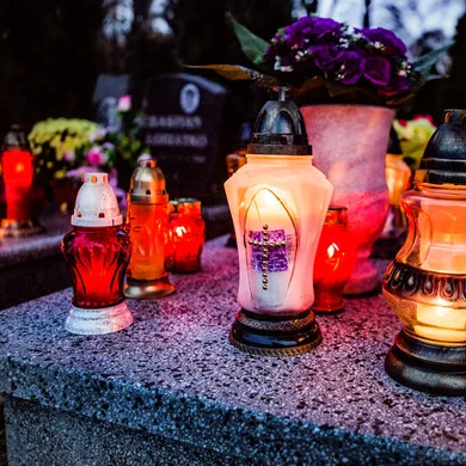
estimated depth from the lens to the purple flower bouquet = 996 mm
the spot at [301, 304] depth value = 880 mm
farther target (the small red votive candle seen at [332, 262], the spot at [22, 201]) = the spot at [22, 201]
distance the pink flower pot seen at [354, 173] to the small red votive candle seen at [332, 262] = 145 mm
